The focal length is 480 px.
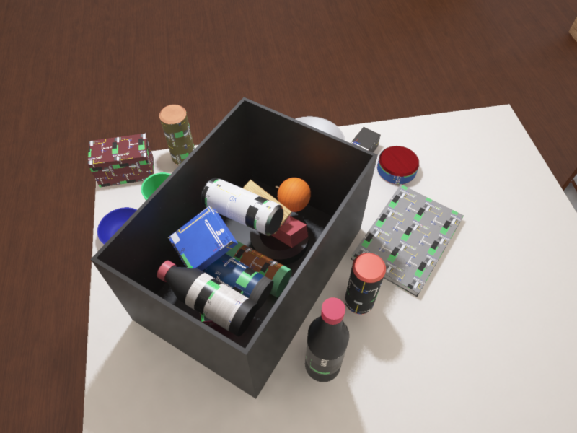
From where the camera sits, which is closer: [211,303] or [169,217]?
[211,303]

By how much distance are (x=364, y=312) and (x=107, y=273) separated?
0.432 metres

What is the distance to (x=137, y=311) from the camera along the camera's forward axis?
0.769 m

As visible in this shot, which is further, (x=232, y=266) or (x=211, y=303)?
(x=232, y=266)

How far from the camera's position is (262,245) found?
35.78 inches

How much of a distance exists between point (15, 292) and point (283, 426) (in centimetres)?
144.0

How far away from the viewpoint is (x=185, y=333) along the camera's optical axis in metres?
0.697

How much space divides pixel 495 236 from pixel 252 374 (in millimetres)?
565

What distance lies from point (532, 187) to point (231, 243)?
0.668m

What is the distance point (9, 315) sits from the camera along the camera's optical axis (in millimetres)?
1741

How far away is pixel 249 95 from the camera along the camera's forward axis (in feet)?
7.818

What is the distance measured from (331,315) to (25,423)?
1.388m

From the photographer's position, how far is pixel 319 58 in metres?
2.540

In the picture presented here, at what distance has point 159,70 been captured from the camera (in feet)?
8.161

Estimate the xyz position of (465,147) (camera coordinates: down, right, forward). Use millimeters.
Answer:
(-154, 396, 1082)

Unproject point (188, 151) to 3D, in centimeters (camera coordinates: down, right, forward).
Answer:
(-13.7, -21.0, 101.9)

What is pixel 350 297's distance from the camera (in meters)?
0.824

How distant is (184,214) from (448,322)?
19.65 inches

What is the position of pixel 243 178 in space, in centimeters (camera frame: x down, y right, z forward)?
(-7.8, -9.2, 99.2)

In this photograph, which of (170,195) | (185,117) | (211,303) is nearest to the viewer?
(211,303)

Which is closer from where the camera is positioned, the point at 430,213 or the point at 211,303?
the point at 211,303

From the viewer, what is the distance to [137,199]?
1001mm

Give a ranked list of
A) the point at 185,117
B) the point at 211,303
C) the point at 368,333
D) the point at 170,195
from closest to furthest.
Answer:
the point at 211,303 < the point at 170,195 < the point at 368,333 < the point at 185,117
